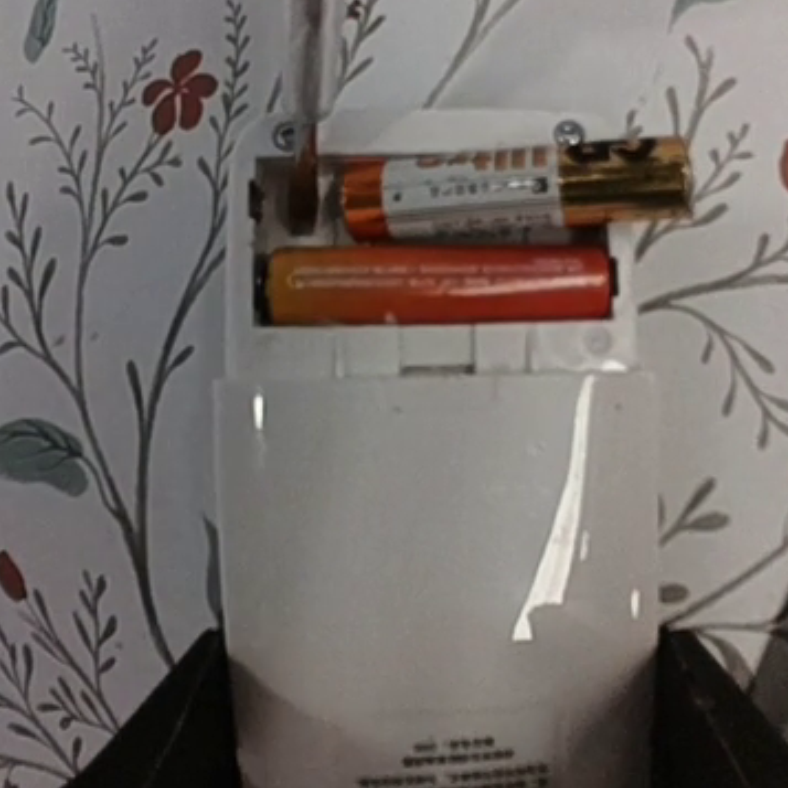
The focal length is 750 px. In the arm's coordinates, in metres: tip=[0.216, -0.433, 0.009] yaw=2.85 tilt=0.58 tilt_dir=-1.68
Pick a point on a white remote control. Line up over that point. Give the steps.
White remote control: at (440, 563)
Where the gripper would land: (447, 668)
Error right in the picture ≈ 0.001 m
Error up in the picture ≈ 0.018 m
Picture right, in the arm's axes = (cos(yaw), sin(yaw)) = (cos(2.85), sin(2.85)) = (-0.958, 0.287)
Picture up, in the arm's axes = (-sin(yaw), cos(yaw)) = (-0.287, -0.958)
Move = error right · picture right + error up · picture up = 0.001 · (-0.958, 0.287) + 0.018 · (-0.287, -0.958) = (-0.006, -0.017) m
New position = tip + move = (0.216, -0.433) + (-0.006, -0.017) = (0.210, -0.450) m
Distance to move = √((-0.006)² + (-0.017)²) = 0.018 m
Lined up before moving (within 0.02 m)? 0.018 < 0.02, so yes
